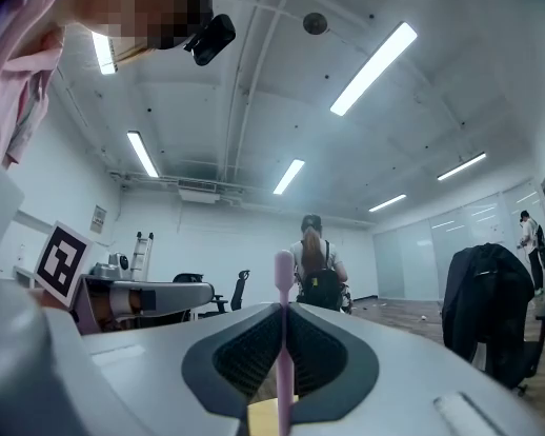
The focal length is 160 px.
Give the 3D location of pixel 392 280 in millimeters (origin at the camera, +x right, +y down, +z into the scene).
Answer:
(3651, 1887, 3847)

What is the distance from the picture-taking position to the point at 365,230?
518.8cm

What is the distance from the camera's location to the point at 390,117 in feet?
7.243

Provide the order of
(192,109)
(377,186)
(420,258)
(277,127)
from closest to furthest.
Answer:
(192,109)
(277,127)
(420,258)
(377,186)

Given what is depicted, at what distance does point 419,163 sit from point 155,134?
608.6 centimetres

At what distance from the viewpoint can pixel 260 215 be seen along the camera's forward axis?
4.472m

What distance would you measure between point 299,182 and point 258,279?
9.426ft

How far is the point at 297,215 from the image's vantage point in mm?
4741

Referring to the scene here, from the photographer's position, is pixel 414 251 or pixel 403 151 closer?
pixel 403 151

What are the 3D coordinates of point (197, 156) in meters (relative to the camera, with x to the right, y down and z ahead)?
(-1.674, -1.368, 3.309)

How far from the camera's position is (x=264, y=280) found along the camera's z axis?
12.601 ft

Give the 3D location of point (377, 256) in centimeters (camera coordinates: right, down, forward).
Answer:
(355.7, 128.7, 465.9)

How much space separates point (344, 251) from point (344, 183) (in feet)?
6.904

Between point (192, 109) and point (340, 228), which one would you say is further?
point (340, 228)

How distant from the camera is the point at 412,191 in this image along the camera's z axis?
378.6cm

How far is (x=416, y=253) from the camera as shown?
11.016ft

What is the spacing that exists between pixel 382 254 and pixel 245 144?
515.2cm

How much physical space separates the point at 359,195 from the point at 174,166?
552.3cm

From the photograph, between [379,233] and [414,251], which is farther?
[379,233]

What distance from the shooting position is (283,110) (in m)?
2.408

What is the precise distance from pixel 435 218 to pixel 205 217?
617.3 cm

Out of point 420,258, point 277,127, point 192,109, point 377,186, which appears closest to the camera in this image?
point 192,109

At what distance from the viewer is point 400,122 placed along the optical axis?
224.3 cm
